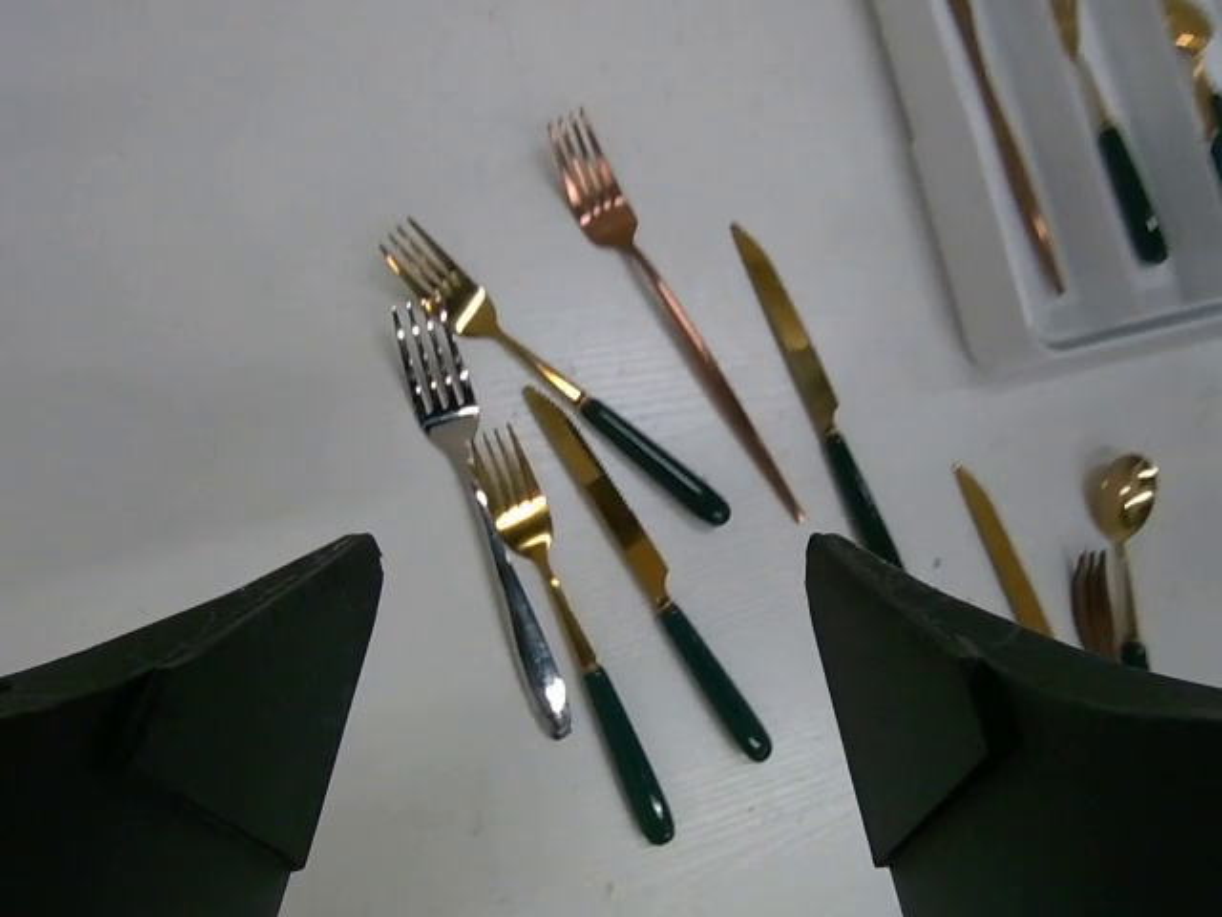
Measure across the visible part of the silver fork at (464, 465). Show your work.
Actual span ~ 18.4 cm
Edge pixels: (415, 306), (542, 715)
Apparent span = sqrt((542 - 415)**2 + (715 - 306)**2) = 428 px
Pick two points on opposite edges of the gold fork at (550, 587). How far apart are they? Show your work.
Actual span ~ 18.8 cm
Edge pixels: (491, 437), (652, 842)
Apparent span = sqrt((652 - 491)**2 + (842 - 437)**2) = 436 px
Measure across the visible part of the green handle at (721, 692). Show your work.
Actual span ~ 8.1 cm
Edge pixels: (666, 609), (764, 756)
Apparent span = sqrt((764 - 666)**2 + (756 - 609)**2) = 177 px
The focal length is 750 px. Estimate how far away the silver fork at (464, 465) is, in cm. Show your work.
Distance = focal length * actual span / apparent span = 750 * 18.4 / 428 = 32.2 cm
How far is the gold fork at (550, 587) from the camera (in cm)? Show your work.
Distance = focal length * actual span / apparent span = 750 * 18.8 / 436 = 32.3 cm
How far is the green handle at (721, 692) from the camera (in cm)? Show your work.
Distance = focal length * actual span / apparent span = 750 * 8.1 / 177 = 34.3 cm
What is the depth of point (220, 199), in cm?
31.0
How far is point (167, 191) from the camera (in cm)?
30.5
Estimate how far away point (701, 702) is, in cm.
33.7
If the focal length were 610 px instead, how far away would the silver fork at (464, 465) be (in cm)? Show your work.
Distance = focal length * actual span / apparent span = 610 * 18.4 / 428 = 26.2 cm
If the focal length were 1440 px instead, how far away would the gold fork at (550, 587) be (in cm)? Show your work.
Distance = focal length * actual span / apparent span = 1440 * 18.8 / 436 = 62.1 cm
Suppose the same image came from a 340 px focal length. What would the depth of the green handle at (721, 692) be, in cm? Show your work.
Distance = focal length * actual span / apparent span = 340 * 8.1 / 177 = 15.6 cm
